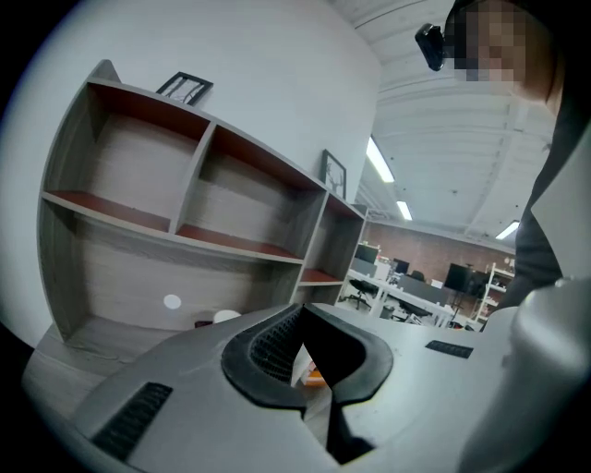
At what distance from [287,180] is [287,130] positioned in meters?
0.178

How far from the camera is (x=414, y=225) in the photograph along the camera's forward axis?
378.7 centimetres

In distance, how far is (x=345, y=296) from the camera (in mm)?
3085

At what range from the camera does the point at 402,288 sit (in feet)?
5.963

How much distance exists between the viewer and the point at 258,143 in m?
0.235

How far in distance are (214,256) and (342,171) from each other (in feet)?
1.889

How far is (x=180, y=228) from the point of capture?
23.3cm

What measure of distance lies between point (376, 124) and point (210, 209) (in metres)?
2.295

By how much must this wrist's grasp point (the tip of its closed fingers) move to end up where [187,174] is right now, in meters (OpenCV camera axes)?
(-0.186, -0.154, 0.070)

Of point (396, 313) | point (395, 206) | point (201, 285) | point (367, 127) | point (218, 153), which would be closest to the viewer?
point (218, 153)

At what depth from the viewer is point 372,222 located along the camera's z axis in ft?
16.003

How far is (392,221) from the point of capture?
170.15 inches

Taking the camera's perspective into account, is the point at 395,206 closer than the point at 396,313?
No

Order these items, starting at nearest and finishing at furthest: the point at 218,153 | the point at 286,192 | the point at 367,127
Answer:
1. the point at 218,153
2. the point at 286,192
3. the point at 367,127

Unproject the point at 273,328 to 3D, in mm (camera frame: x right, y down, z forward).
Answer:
(-15, 55, 74)

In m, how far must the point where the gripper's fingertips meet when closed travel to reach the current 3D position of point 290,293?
0.296

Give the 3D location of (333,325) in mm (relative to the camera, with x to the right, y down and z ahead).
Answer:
(21, 53, 73)

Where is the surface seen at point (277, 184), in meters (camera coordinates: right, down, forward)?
(-0.065, -0.163, 0.418)

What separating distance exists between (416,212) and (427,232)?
29.27 inches

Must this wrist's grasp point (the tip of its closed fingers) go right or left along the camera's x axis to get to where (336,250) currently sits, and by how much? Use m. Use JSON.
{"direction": "right", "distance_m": 0.159}

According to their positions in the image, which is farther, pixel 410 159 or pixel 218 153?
pixel 410 159

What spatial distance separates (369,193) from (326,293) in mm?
3745

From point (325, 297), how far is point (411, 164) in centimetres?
274.1

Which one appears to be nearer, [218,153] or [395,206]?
[218,153]

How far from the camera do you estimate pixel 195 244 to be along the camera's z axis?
8.28 inches

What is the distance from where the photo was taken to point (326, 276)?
1.748ft

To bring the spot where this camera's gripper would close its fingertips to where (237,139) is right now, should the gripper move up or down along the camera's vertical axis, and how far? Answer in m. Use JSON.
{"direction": "up", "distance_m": 0.241}
